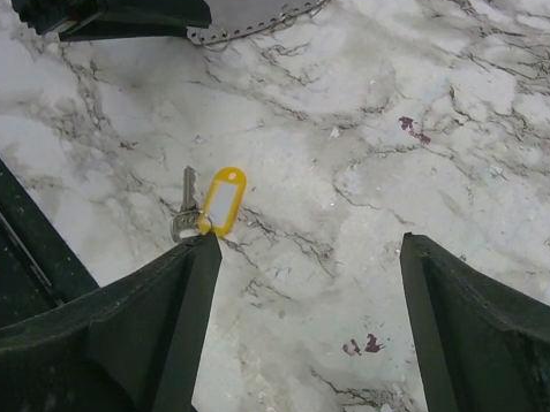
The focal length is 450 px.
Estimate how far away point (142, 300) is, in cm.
9.1
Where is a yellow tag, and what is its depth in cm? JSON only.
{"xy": [217, 219], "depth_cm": 28.6}
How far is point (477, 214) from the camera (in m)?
0.256
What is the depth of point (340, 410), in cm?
23.4
